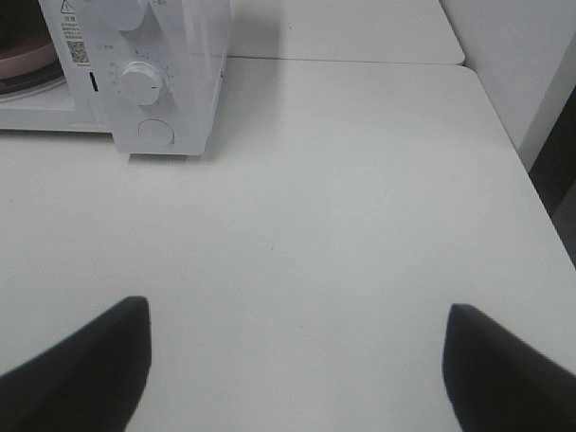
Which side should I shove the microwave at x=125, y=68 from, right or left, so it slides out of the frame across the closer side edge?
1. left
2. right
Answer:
2.
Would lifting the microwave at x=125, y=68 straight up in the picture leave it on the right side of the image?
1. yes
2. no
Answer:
2.
